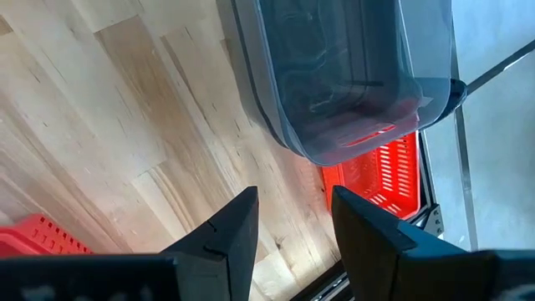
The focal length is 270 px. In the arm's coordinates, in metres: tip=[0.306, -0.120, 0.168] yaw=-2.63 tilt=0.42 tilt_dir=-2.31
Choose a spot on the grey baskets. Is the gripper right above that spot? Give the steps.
Grey baskets: at (334, 76)
Going straight down, the gripper lands at: (211, 132)
Error right in the image: about 0.143 m
Error up in the image: about 0.056 m
Image right, in the arm's axes = (cos(yaw), sin(yaw)) = (cos(-2.63), sin(-2.63)) = (-0.872, -0.490)
Image up, in the arm's axes = (-sin(yaw), cos(yaw)) = (0.490, -0.872)
Move = error right * image right + error up * image up = 0.143 * (-0.872, -0.490) + 0.056 * (0.490, -0.872) = (-0.097, -0.119) m
New position = tip + move = (0.306, -0.120) + (-0.097, -0.119) = (0.209, -0.239) m
Distance to move = sqrt((-0.097)^2 + (-0.119)^2) = 0.154 m
Lined up (within 0.02 m)? 0.154 >= 0.02, so no
